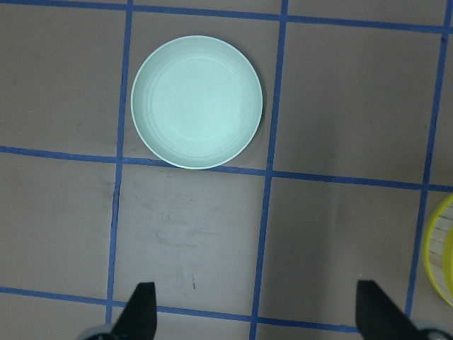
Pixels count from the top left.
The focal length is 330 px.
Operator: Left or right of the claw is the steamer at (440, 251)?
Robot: right
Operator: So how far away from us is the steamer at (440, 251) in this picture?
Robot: approximately 46.7 cm
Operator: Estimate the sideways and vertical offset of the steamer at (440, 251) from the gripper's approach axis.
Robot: right 29.1 cm / down 8.9 cm
